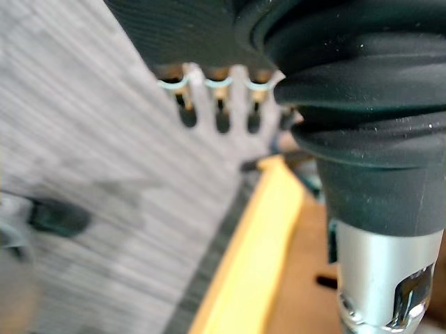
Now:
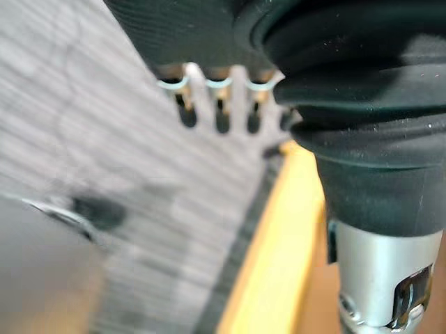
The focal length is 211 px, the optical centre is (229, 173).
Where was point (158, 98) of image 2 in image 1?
[137, 99]
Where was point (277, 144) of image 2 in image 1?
[255, 160]
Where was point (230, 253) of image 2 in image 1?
[199, 267]
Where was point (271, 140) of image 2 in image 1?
[250, 154]
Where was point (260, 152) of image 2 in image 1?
[238, 166]
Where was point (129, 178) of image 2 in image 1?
[97, 182]
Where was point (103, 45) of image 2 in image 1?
[83, 38]
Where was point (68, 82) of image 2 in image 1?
[38, 72]
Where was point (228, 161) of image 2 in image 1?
[205, 171]
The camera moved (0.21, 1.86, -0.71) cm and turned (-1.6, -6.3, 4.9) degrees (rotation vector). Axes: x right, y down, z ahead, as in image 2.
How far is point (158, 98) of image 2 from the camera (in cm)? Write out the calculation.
In image 1: (137, 99)
Lens distortion: small
Corrected for the turn = (137, 99) rotated by (1.6, 6.3, -4.9) degrees = (157, 103)
Shift in y = 103 - 98 = 5 px, too small to triangulate
Estimated depth: about 62.2 cm
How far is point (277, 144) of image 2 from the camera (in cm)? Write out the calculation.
In image 1: (255, 160)
Lens distortion: small
Corrected for the turn = (255, 160) rotated by (1.6, 6.3, -4.9) degrees = (278, 151)
Shift in y = 151 - 144 = 7 px, too small to triangulate
Estimated depth: about 86.6 cm
